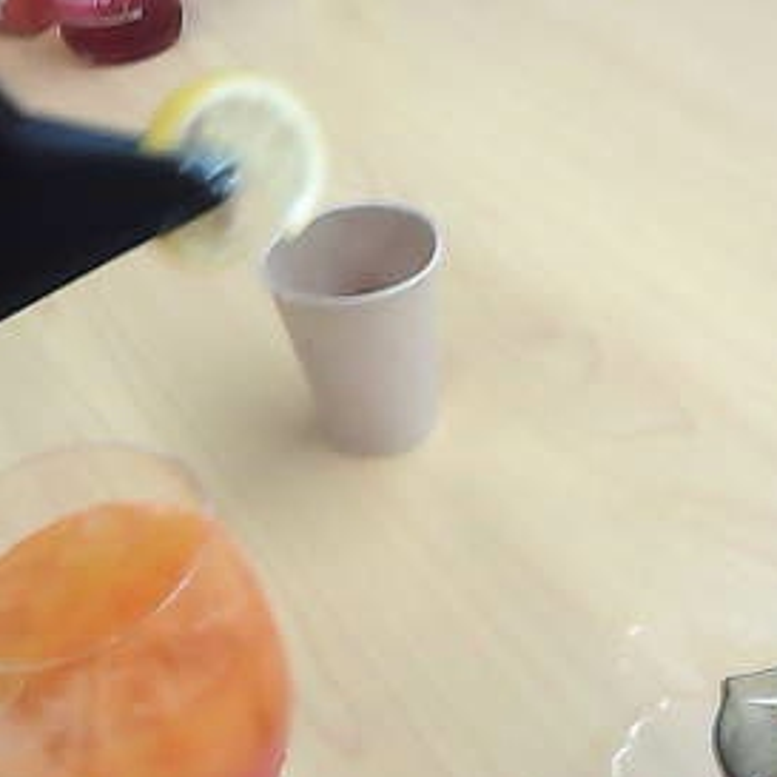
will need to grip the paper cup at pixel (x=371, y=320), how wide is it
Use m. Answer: roughly 0.063 m
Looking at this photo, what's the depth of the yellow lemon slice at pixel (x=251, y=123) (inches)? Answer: roughly 14.8 in
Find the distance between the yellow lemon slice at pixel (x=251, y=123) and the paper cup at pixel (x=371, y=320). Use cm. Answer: roughly 15.1 cm
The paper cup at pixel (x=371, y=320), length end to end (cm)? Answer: roughly 10.7 cm
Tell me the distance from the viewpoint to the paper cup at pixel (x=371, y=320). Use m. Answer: roughly 0.515 m
